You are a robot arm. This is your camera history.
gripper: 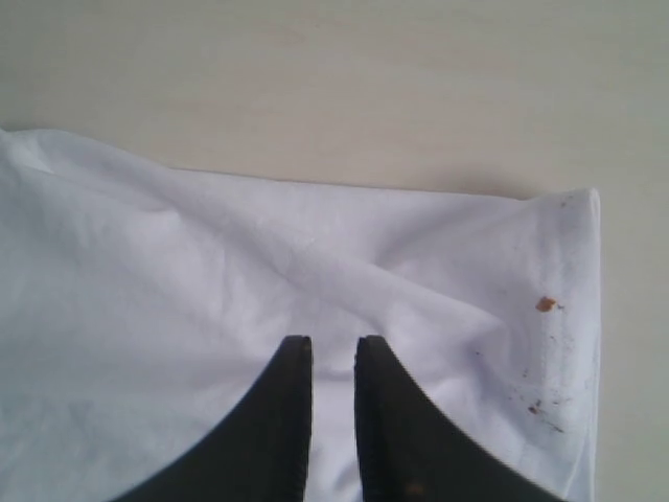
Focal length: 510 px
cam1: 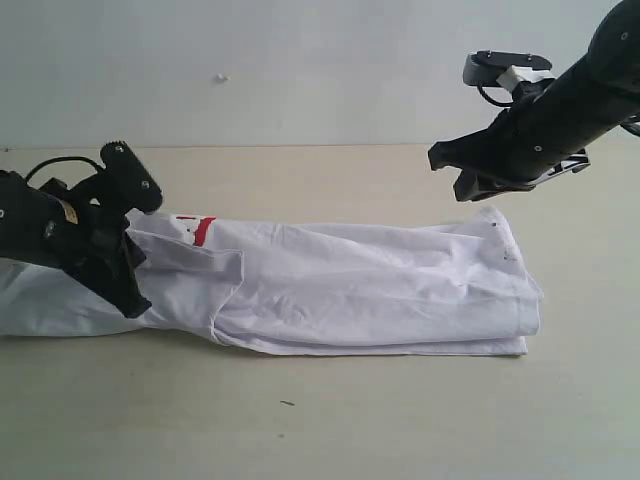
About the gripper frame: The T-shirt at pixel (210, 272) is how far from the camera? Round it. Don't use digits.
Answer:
Twenty-seven centimetres
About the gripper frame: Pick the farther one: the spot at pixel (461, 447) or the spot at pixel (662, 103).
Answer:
The spot at pixel (662, 103)
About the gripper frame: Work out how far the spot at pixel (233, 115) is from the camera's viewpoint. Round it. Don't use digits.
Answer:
Twenty-nine centimetres
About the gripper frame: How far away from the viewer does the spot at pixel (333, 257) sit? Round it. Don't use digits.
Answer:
Twenty-six centimetres
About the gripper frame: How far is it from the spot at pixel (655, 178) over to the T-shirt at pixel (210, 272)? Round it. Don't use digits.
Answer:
Twenty-two centimetres
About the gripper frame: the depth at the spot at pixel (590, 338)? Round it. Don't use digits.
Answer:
Twenty-three centimetres
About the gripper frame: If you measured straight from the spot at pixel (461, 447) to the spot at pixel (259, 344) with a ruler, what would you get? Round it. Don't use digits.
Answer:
Twenty centimetres
